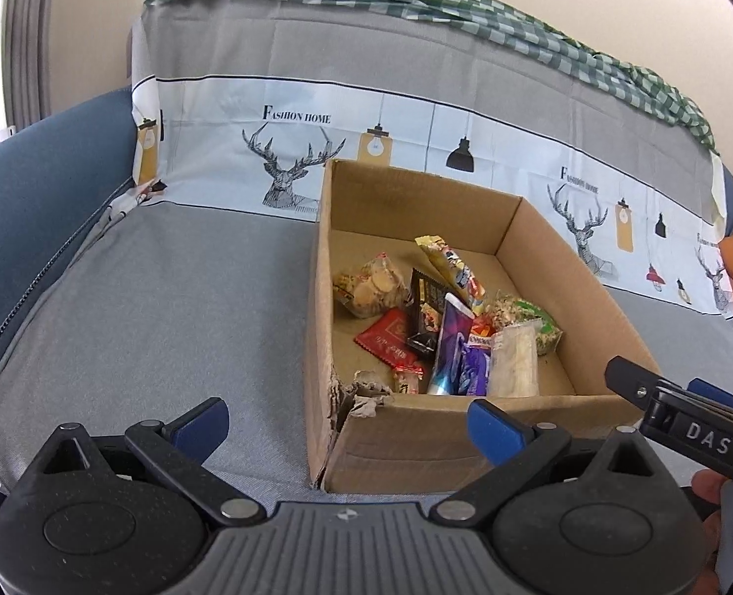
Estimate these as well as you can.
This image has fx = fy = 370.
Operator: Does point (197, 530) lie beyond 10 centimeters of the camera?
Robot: No
